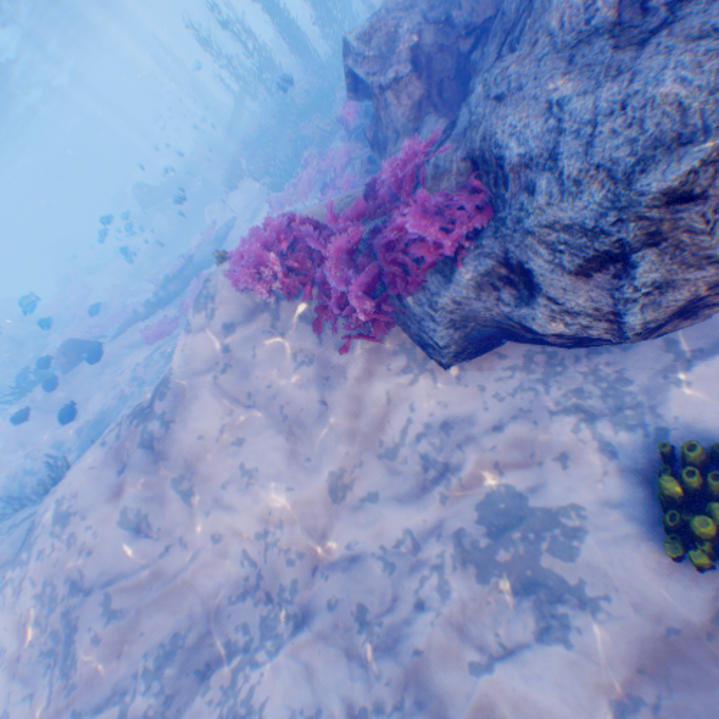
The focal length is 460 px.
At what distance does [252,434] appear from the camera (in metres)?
6.43

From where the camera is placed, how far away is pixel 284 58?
108ft

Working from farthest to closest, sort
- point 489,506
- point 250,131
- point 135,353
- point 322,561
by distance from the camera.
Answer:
point 250,131, point 135,353, point 322,561, point 489,506

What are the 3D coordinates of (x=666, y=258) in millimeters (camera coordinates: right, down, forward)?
(2549, -845, 4103)

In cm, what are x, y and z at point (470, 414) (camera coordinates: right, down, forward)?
(133, 68, 573)

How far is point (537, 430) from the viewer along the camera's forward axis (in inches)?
211

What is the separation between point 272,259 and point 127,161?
241 ft

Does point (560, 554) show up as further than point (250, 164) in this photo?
No

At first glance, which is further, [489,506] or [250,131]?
[250,131]

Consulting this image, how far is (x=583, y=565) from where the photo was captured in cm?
446

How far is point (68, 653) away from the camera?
5.93 metres

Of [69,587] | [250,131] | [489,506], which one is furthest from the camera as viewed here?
[250,131]

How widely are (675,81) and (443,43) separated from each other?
5459mm

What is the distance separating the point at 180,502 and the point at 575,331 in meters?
5.54

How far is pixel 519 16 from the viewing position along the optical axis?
6.01 metres

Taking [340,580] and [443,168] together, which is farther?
[443,168]

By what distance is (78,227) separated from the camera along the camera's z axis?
6400 cm

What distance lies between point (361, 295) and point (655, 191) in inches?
125

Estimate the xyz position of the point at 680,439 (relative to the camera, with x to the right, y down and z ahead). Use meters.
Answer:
(3.10, 0.78, 4.75)

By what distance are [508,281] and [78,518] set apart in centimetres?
697

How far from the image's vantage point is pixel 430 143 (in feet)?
20.9

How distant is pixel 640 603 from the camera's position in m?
4.13

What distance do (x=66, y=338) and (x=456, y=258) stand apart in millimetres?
26809
